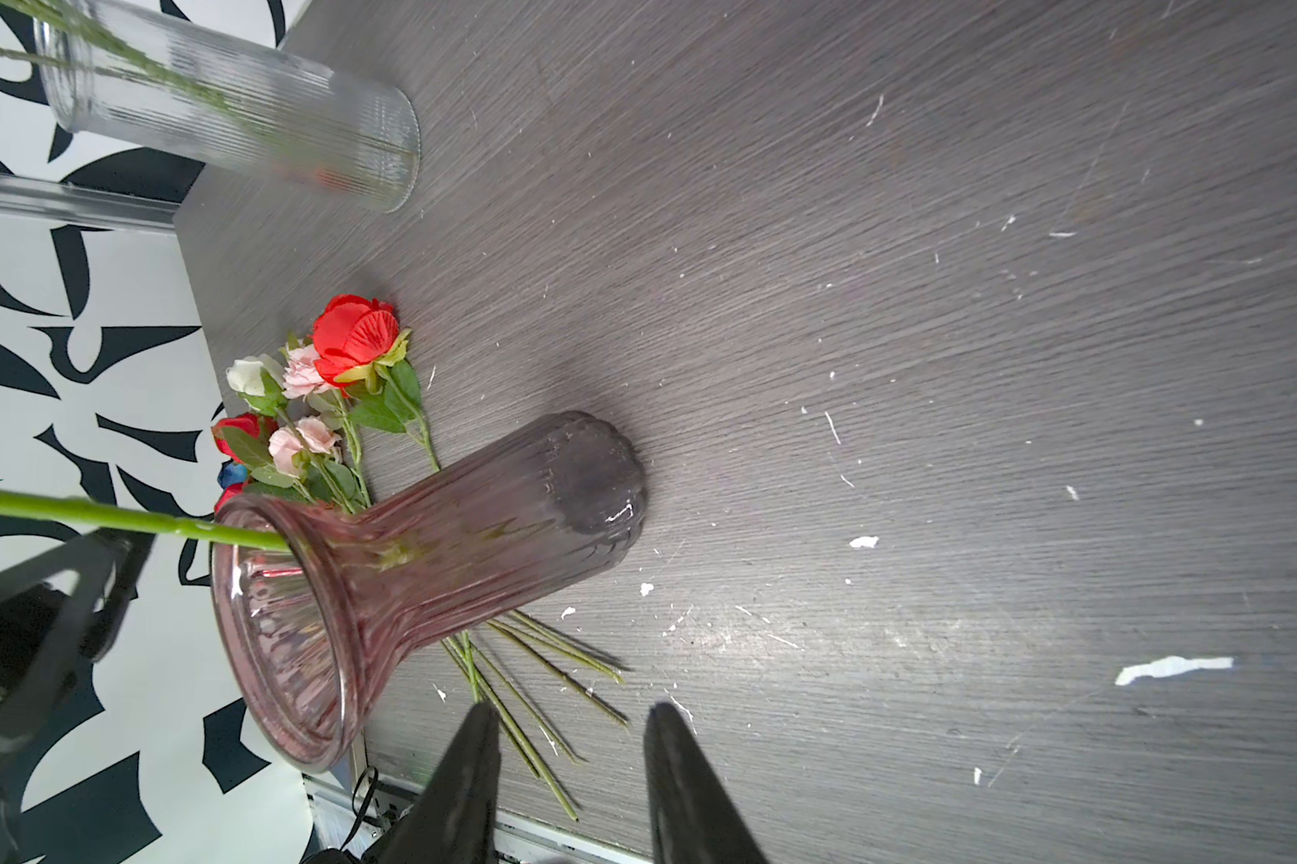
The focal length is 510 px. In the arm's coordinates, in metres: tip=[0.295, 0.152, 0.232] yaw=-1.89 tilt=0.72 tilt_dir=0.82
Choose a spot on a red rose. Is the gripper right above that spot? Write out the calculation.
Red rose: at (358, 329)
Spot straight below the gripper: (832, 476)
Offset right in the image ≈ -0.354 m
Offset up in the image ≈ 0.071 m
Image right, in the arm's axes = (cos(yaw), sin(yaw)) = (cos(-1.89), sin(-1.89)) = (-0.314, -0.949)
Image up, in the arm's axes = (-sin(yaw), cos(yaw)) = (0.949, -0.314)
Move = offset right × image right + offset up × image up = -0.354 × (-0.314, -0.949) + 0.071 × (0.949, -0.314) = (0.179, 0.314) m
Goal = tip + move = (0.295, 0.152) + (0.179, 0.314) = (0.474, 0.466) m
Length of the move = √(0.179² + 0.314²) = 0.361 m
Lined up (within 0.02 m)? 0.361 ≥ 0.02, so no
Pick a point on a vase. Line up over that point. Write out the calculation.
Vase: at (529, 515)
Spot straight below the gripper: (832, 476)
Offset right in the image ≈ -0.112 m
Offset up in the image ≈ -0.015 m
Image right, in the arm's axes = (cos(yaw), sin(yaw)) = (cos(-1.89), sin(-1.89)) = (-0.314, -0.949)
Image up, in the arm's axes = (-sin(yaw), cos(yaw)) = (0.949, -0.314)
Move = offset right × image right + offset up × image up = -0.112 × (-0.314, -0.949) + (-0.015) × (0.949, -0.314) = (0.021, 0.111) m
Goal = tip + move = (0.295, 0.152) + (0.021, 0.111) = (0.316, 0.263) m
Length of the move = √(0.021² + 0.111²) = 0.113 m
Lined up before the move (within 0.02 m)? 0.113 ≥ 0.02, so no
